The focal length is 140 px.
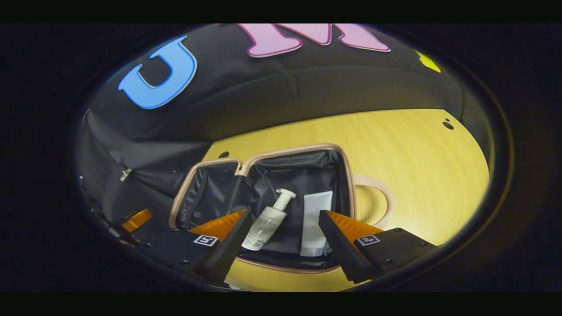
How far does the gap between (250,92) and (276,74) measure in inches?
3.45

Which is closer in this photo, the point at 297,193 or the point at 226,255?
the point at 226,255

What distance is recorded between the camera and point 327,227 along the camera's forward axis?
0.118 metres

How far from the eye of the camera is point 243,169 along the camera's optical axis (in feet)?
1.003

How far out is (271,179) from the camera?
317 mm

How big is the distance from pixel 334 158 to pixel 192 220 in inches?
14.29

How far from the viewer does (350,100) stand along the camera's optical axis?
0.335 m

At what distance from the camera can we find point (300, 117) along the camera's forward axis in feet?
1.384

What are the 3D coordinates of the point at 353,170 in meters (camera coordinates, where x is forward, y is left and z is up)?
(0.274, -0.154, -0.023)

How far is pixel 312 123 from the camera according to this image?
0.419 m

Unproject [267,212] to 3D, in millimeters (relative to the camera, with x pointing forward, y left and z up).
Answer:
(239, 26, -104)

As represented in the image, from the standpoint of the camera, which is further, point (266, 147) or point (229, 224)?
point (266, 147)

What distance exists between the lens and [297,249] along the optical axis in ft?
0.642

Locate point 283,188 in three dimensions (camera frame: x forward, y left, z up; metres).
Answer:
(0.292, -0.004, -0.066)

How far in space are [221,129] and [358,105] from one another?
0.465 meters

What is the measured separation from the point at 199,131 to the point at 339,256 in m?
0.547

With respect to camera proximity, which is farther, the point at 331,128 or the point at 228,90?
the point at 331,128

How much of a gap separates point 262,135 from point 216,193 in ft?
0.884

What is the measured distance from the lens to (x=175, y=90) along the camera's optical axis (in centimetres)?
25.9

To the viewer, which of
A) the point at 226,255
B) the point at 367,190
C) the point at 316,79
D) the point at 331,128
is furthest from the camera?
the point at 331,128

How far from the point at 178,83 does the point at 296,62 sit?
31.4cm

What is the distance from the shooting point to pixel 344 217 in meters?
0.117

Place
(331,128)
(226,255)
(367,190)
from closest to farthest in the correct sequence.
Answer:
(226,255) < (367,190) < (331,128)
